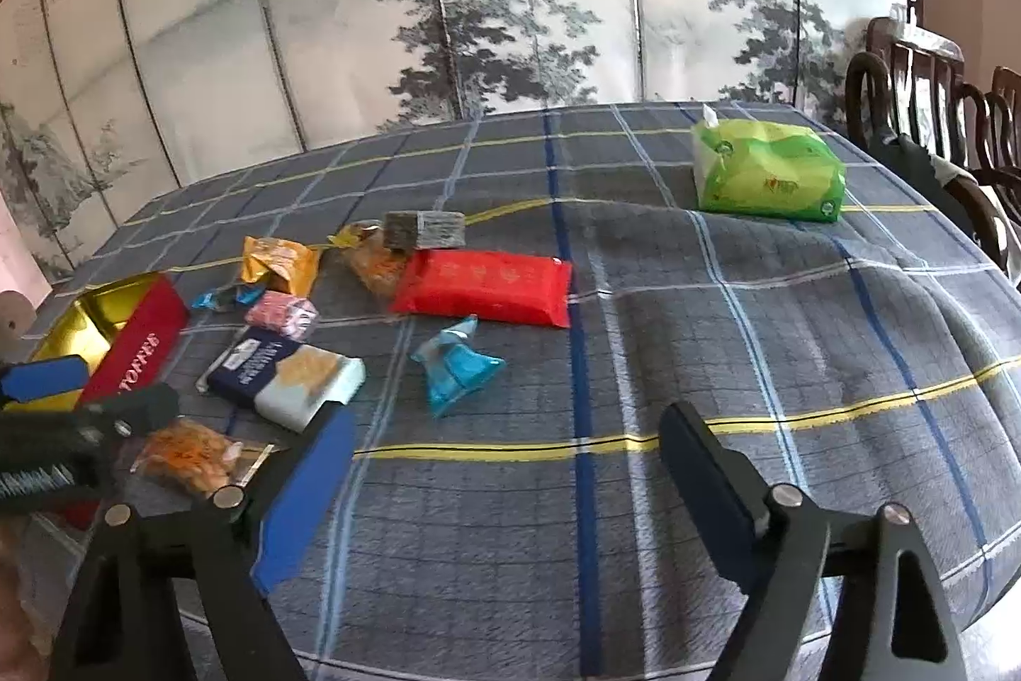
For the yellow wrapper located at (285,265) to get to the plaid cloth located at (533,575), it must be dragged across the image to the right.
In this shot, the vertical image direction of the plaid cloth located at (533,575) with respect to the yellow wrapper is down.
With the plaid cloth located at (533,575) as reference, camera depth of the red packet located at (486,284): farther.
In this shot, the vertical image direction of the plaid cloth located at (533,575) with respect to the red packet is down.
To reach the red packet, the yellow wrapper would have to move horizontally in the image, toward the right.
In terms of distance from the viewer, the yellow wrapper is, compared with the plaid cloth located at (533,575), farther.
